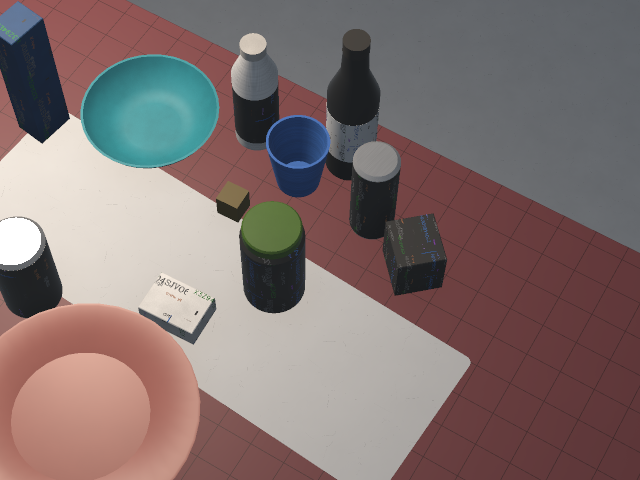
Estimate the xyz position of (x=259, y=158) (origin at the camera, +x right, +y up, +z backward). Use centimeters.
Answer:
(-7.3, 9.9, -158.5)

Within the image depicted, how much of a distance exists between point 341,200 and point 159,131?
9.50 inches

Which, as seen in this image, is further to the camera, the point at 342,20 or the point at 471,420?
the point at 342,20

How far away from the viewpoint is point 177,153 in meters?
1.575

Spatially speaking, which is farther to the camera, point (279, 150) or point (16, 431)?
point (279, 150)

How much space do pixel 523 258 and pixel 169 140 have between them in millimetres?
449

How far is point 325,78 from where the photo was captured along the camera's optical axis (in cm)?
242.6

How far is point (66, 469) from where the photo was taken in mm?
1382

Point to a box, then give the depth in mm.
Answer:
(31, 73), 1486 mm

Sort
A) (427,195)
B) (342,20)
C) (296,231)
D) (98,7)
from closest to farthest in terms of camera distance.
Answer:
(296,231)
(427,195)
(98,7)
(342,20)

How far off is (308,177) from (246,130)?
0.106 m

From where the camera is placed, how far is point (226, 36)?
8.113 ft

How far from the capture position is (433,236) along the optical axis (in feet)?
4.776

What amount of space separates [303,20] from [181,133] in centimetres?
95.3

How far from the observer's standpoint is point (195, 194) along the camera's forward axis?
155.8 centimetres

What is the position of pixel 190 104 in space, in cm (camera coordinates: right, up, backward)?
(-16.0, 16.7, -161.2)

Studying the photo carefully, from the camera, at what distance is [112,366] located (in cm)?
144.2

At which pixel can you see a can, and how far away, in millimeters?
(374, 188), 1428 millimeters

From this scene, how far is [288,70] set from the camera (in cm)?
243.5
